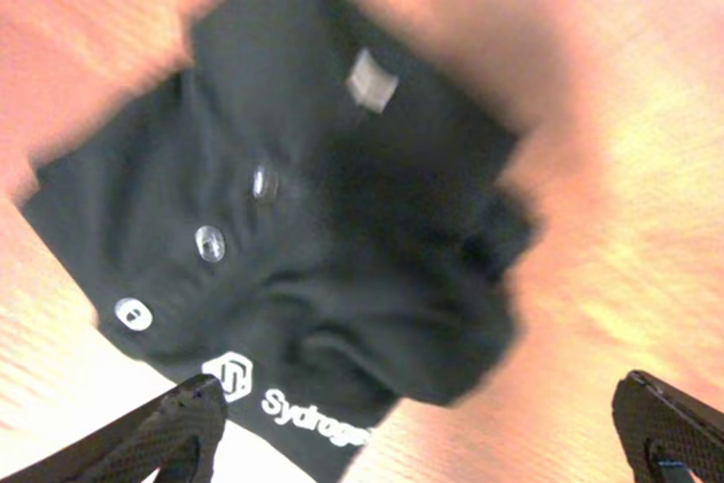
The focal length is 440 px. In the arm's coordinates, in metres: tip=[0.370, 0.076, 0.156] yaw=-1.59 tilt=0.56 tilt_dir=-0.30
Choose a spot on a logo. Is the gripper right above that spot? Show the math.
Logo: at (228, 368)
Where the gripper would land: (371, 322)
Offset right in the image ≈ -0.080 m
Offset up in the image ≈ -0.026 m
Image right, in the arm's axes = (cos(yaw), sin(yaw)) = (cos(-1.59), sin(-1.59)) = (-0.019, -1.000)
Image up, in the arm's axes = (-sin(yaw), cos(yaw)) = (1.000, -0.019)
Move = offset right * image right + offset up * image up = -0.080 * (-0.019, -1.000) + (-0.026) * (1.000, -0.019) = (-0.024, 0.080) m
Target = tip + move = (0.370, 0.076) + (-0.024, 0.080) = (0.346, 0.156) m
Length of the move = sqrt((-0.024)^2 + 0.080^2) = 0.084 m
Lined up (within 0.02 m)? 0.084 >= 0.02, so no
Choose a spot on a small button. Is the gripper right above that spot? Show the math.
Small button: at (133, 314)
Where the gripper would land: (371, 322)
Offset right in the image ≈ -0.130 m
Offset up in the image ≈ 0.005 m
Image right, in the arm's axes = (cos(yaw), sin(yaw)) = (cos(-1.59), sin(-1.59)) = (-0.019, -1.000)
Image up, in the arm's axes = (-sin(yaw), cos(yaw)) = (1.000, -0.019)
Move = offset right * image right + offset up * image up = -0.130 * (-0.019, -1.000) + 0.005 * (1.000, -0.019) = (0.007, 0.130) m
Target = tip + move = (0.370, 0.076) + (0.007, 0.130) = (0.377, 0.206) m
Length of the move = sqrt(0.007^2 + 0.130^2) = 0.130 m
Lined up (within 0.02 m)? 0.130 >= 0.02, so no
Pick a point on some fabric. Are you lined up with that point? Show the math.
Fabric: at (282, 228)
Where the gripper would land: (371, 322)
Offset right in the image ≈ -0.052 m
Offset up in the image ≈ 0.054 m
Image right, in the arm's axes = (cos(yaw), sin(yaw)) = (cos(-1.59), sin(-1.59)) = (-0.019, -1.000)
Image up, in the arm's axes = (-sin(yaw), cos(yaw)) = (1.000, -0.019)
Move = offset right * image right + offset up * image up = -0.052 * (-0.019, -1.000) + 0.054 * (1.000, -0.019) = (0.055, 0.051) m
Target = tip + move = (0.370, 0.076) + (0.055, 0.051) = (0.425, 0.127) m
Length of the move = sqrt(0.055^2 + 0.051^2) = 0.075 m
Lined up (within 0.02 m)? 0.075 >= 0.02, so no
